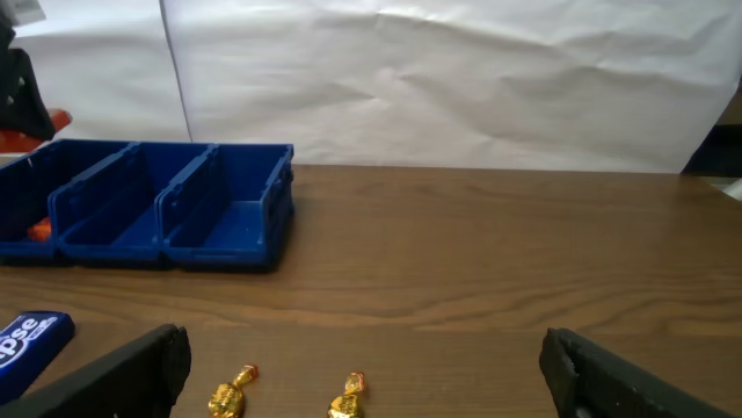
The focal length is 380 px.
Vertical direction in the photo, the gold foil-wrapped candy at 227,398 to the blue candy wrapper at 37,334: up.
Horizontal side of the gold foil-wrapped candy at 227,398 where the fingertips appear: right
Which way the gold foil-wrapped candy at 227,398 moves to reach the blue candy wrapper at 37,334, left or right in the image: left.
